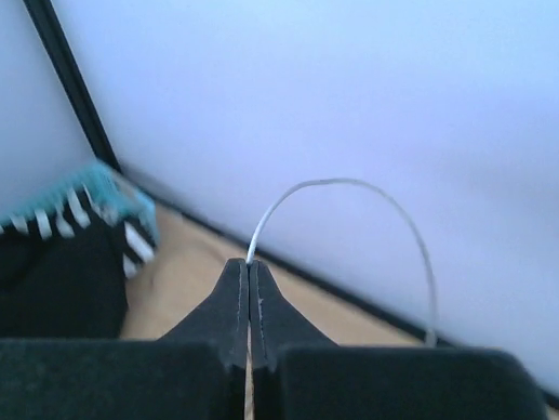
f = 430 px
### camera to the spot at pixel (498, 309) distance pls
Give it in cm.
53.6 cm

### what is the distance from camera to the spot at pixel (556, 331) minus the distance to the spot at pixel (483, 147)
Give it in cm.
10.7 cm

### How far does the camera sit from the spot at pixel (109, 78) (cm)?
69.7 cm

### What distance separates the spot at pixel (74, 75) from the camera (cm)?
73.8 cm

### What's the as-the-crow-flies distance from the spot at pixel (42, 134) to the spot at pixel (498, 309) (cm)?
78.6 cm

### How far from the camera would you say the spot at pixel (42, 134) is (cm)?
75.7 cm

